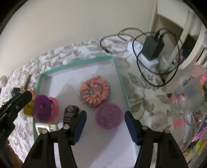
camera-to-pink round container near column 108, row 117 distance (millimeters): 132
depth at the spot at pixel column 98, row 108 (millimeters): 139
depth at the spot at pixel column 88, row 139 (millimeters): 138
true distance the pink round container near column 108, row 117 to the spot at pixel column 169, row 119 (millimeters): 161
